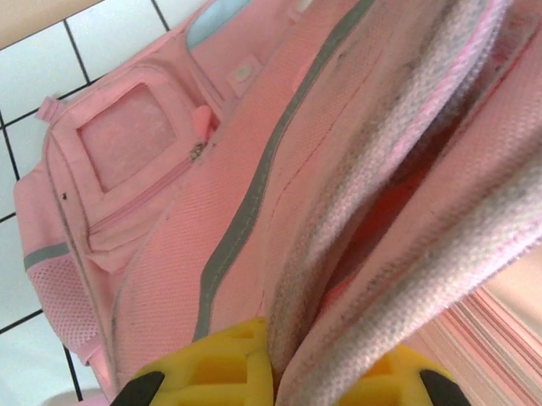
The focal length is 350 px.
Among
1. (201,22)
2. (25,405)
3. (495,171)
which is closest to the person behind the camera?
(495,171)

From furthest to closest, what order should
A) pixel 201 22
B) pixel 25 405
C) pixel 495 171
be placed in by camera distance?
pixel 201 22, pixel 25 405, pixel 495 171

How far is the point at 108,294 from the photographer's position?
0.886 feet

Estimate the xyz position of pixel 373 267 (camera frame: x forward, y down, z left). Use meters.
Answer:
(0.061, 0.011, -0.018)

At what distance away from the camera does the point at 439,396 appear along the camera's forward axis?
2.21 inches

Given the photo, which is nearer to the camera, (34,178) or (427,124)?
(427,124)

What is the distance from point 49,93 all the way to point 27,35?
9.3cm

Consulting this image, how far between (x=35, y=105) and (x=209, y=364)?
0.41m

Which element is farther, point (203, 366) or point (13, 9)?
point (13, 9)

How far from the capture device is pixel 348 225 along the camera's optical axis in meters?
0.07

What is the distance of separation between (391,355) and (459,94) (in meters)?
0.05

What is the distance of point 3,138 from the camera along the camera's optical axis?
36.2cm

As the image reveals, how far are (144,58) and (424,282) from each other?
0.37 m

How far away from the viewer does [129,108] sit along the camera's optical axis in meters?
0.34

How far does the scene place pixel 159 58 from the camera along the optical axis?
1.142ft

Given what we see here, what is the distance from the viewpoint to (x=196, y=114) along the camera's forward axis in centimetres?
32.1

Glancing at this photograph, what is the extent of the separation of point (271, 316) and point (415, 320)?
0.100 feet

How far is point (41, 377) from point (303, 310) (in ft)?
1.05

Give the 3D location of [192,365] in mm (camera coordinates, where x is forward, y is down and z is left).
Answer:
(66, 31, 15)

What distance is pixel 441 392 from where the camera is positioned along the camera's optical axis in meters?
0.06

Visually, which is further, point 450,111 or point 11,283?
point 11,283

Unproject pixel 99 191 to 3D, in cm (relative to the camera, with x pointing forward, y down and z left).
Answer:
(31.5, -1.0, 15.4)

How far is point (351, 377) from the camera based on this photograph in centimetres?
5.5
